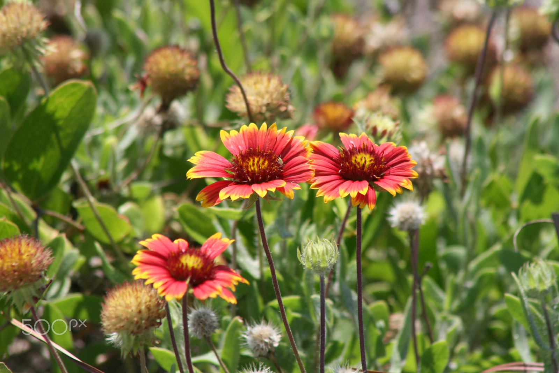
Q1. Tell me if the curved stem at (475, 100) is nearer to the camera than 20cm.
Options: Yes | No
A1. No

